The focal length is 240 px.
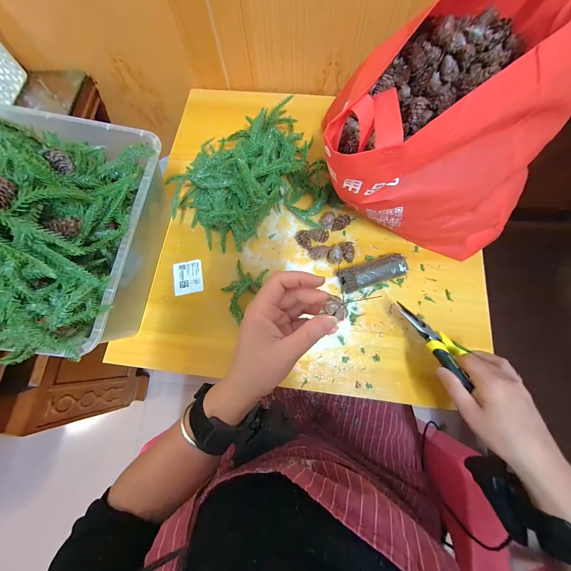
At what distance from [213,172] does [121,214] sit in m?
0.155

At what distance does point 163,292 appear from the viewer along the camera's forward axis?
0.409 metres

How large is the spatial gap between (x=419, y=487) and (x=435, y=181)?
0.437 metres

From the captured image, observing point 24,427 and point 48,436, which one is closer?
point 24,427

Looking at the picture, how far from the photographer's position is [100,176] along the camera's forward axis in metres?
0.313

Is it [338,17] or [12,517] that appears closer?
[338,17]

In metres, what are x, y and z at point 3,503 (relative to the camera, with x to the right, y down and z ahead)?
(-1.024, 0.791, 0.871)

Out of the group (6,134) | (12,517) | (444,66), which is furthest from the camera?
(12,517)

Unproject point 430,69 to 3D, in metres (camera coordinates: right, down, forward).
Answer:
(0.214, -0.319, 0.355)

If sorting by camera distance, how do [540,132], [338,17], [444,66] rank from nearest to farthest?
[540,132] < [444,66] < [338,17]

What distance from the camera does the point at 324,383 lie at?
1.176ft

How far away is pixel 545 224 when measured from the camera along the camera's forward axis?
561 mm

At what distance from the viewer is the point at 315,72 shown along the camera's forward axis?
502mm

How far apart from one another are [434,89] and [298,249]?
1.049 feet

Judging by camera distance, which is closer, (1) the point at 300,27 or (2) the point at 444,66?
(2) the point at 444,66

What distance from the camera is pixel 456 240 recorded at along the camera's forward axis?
0.381 metres

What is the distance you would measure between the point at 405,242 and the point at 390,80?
0.242 metres

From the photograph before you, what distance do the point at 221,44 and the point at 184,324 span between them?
54.5 cm

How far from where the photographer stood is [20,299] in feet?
0.750

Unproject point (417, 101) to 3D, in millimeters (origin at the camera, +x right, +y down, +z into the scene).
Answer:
(196, -273, 357)

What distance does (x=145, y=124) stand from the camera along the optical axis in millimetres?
653

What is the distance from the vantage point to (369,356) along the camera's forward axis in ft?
1.209

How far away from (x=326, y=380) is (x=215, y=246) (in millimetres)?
288
